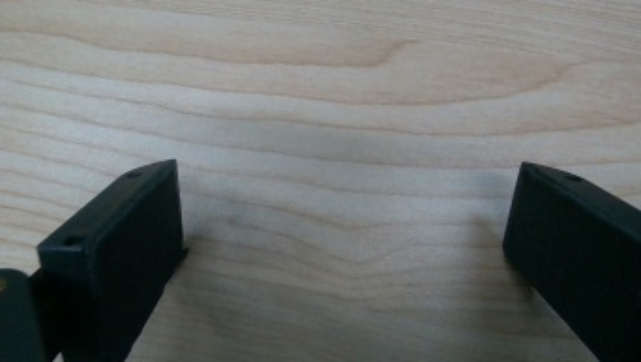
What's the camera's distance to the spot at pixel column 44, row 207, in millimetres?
That's 103 millimetres.

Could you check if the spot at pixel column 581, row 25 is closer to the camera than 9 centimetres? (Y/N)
N

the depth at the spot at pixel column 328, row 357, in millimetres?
Around 91 millimetres.

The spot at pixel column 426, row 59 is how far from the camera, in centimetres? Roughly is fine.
It's about 13 centimetres away.

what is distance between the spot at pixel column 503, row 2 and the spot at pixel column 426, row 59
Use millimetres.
roughly 40 millimetres

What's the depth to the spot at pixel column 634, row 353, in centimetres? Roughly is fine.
I'd estimate 6 centimetres.

